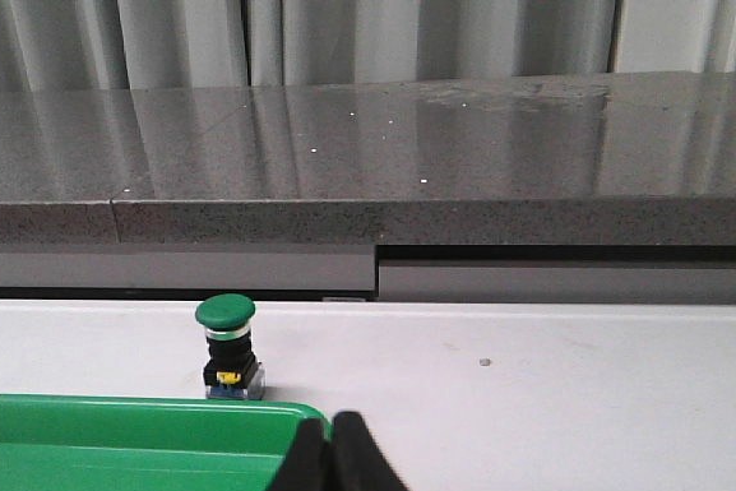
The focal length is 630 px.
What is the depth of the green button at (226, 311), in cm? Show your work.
Real size ≈ 3.6 cm
Edges: (197, 311), (254, 311)
Apparent size = 254 − 197 = 57 px
Depth = focal length × real size ÷ apparent size = 630 × 3.6 ÷ 57 = 39.8 cm
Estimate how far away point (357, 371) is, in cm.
46.3
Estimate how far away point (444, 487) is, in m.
0.356
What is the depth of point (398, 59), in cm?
114.7
